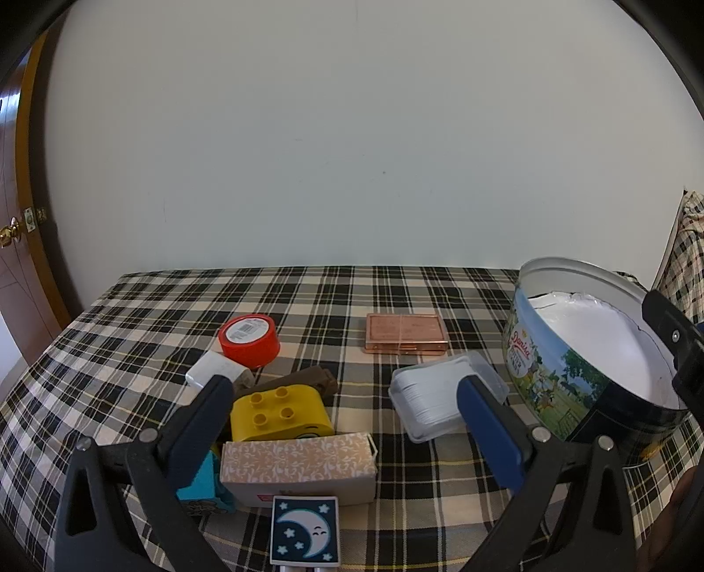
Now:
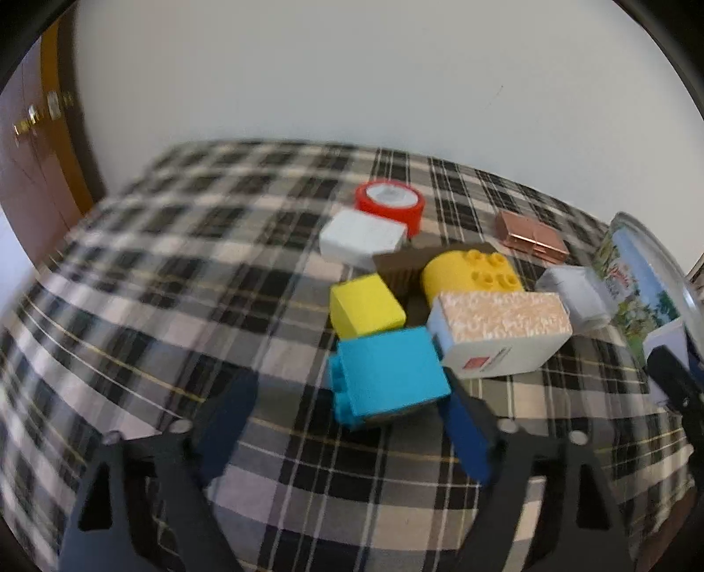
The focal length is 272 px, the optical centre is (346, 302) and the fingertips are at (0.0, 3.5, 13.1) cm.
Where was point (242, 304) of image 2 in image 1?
[139, 424]
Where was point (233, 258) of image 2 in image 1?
[138, 389]
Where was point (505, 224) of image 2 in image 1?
[367, 332]
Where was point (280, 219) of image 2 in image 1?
[174, 357]
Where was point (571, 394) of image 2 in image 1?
[413, 504]
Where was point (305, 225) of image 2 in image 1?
[188, 362]
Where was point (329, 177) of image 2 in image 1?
[223, 309]
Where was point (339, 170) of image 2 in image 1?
[235, 300]
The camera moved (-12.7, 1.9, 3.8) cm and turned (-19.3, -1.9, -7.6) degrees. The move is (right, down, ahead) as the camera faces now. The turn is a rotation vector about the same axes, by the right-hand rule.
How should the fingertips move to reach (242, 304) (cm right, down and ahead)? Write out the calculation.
Same point in image 1: (139, 424)
Lens distortion: too large to triangulate
Depth ~ 17.3 cm
Right of the camera ~ -6.9 cm
Down from the camera ~ 0.2 cm
From the fingertips = (right, down, depth) - fingertips = (-6.9, 0.2, 17.3) - (0.0, 3.5, 13.1) = (-6.9, -3.3, 4.2) cm
Would the fingertips close on that exact spot? no
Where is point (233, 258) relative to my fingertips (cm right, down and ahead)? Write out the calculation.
Same point in image 1: (138, 389)
Lens distortion: too large to triangulate
Depth ~ 19.9 cm
Right of the camera ~ -8.8 cm
Down from the camera ~ -3.4 cm
From the fingertips = (right, down, depth) - fingertips = (-8.8, -3.4, 19.9) - (0.0, 3.5, 13.1) = (-8.8, -6.9, 6.8) cm
Would the fingertips close on that exact spot? no
